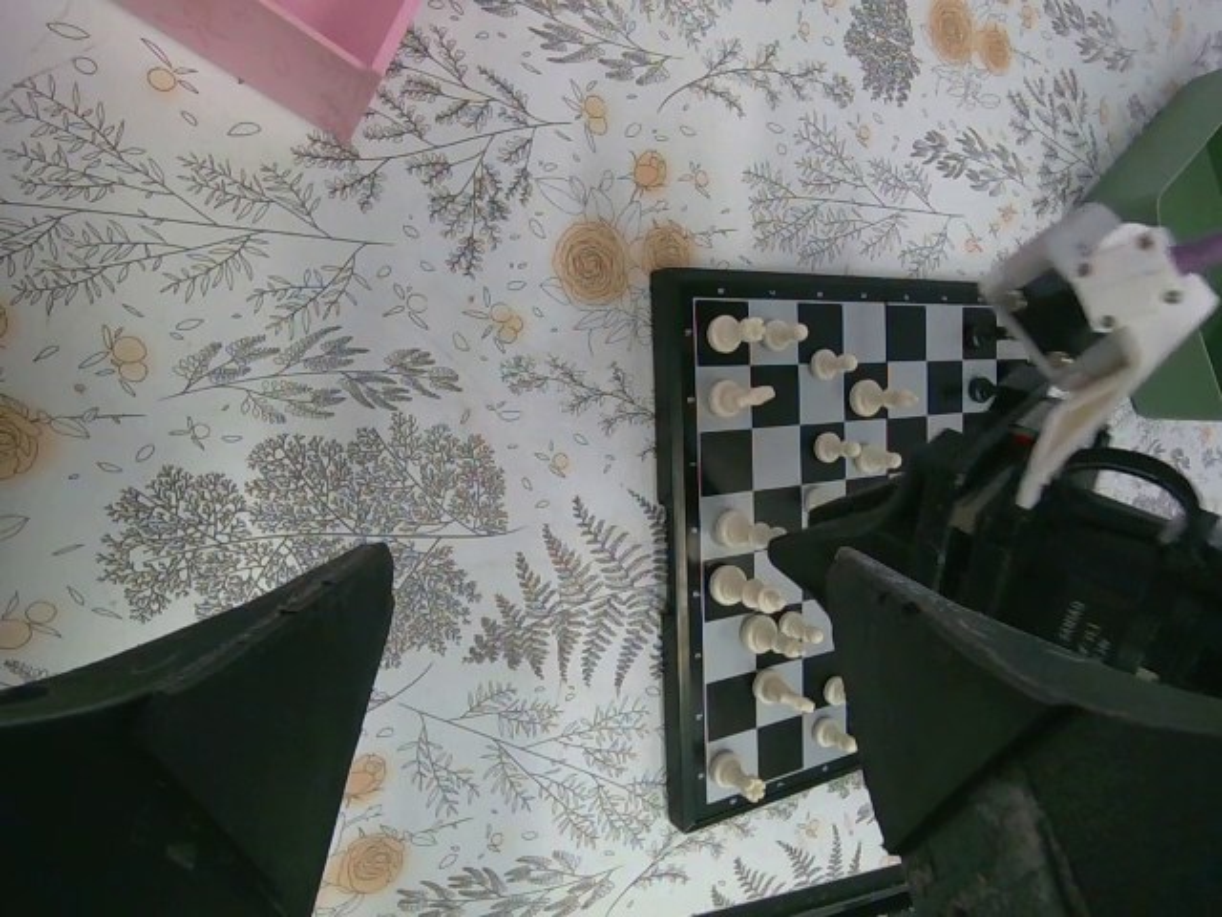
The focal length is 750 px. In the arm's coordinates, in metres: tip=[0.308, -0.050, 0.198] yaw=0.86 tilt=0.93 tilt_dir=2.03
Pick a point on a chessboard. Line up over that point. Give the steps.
Chessboard: at (745, 476)
Going straight down, the gripper lands at: (403, 493)
Offset right in the picture: about 0.166 m
Offset up in the picture: about 0.005 m
Picture right, in the arm's axes = (cos(yaw), sin(yaw)) = (cos(0.86), sin(0.86)) = (0.652, 0.758)
Picture up, in the arm's axes = (-sin(yaw), cos(yaw)) = (-0.758, 0.652)
Move = offset right * picture right + offset up * picture up = 0.166 * (0.652, 0.758) + 0.005 * (-0.758, 0.652) = (0.104, 0.129) m
New position = tip + move = (0.308, -0.050) + (0.104, 0.129) = (0.412, 0.079) m
Distance to move = sqrt(0.104^2 + 0.129^2) = 0.166 m
Lined up to begin with (within 0.02 m)? 0.166 >= 0.02, so no
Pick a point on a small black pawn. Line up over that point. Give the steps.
Small black pawn: at (978, 386)
Going straight down, the gripper lands at: (403, 493)
Offset right in the picture: about 0.340 m
Offset up in the picture: about 0.058 m
Picture right, in the arm's axes = (cos(yaw), sin(yaw)) = (cos(0.86), sin(0.86)) = (0.652, 0.758)
Picture up, in the arm's axes = (-sin(yaw), cos(yaw)) = (-0.758, 0.652)
Move = offset right * picture right + offset up * picture up = 0.340 * (0.652, 0.758) + 0.058 * (-0.758, 0.652) = (0.178, 0.296) m
New position = tip + move = (0.308, -0.050) + (0.178, 0.296) = (0.486, 0.246) m
Distance to move = sqrt(0.178^2 + 0.296^2) = 0.345 m
Lined up to begin with (within 0.02 m)? 0.345 >= 0.02, so no
